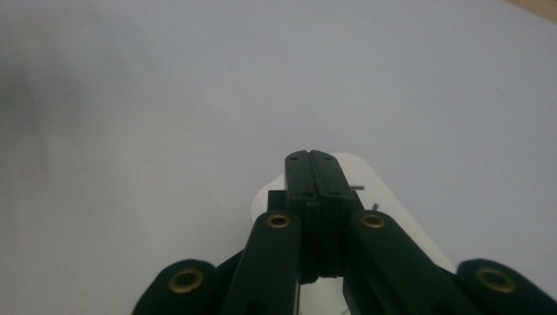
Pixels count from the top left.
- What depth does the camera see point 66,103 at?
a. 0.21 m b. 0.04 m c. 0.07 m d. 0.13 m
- a.
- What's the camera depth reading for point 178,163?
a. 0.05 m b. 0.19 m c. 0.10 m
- b.
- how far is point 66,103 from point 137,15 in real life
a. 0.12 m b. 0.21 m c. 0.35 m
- a.
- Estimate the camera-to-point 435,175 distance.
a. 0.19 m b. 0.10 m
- a.
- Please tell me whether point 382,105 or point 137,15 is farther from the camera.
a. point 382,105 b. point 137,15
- b.
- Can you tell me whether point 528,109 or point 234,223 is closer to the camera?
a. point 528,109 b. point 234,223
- b.
